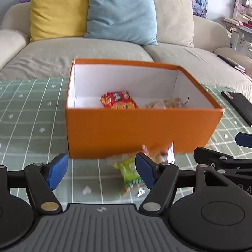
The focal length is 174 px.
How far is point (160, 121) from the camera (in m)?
0.269
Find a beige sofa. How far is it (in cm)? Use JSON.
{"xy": [77, 53], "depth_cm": 74.4}
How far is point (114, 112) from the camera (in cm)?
25.1
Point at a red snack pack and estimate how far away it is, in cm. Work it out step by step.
Position in the image: (117, 99)
Endpoints: (99, 100), (133, 100)
Size in the image = 133 - 99 = 34 px
Real size ≈ 8.3 cm
Distance from the camera = focal length * real size / size in the image = 174 * 8.3 / 34 = 42.5 cm
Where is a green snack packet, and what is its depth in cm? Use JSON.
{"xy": [128, 171], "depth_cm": 25.4}
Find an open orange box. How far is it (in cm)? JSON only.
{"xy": [135, 131], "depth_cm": 27.9}
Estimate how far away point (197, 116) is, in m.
0.270
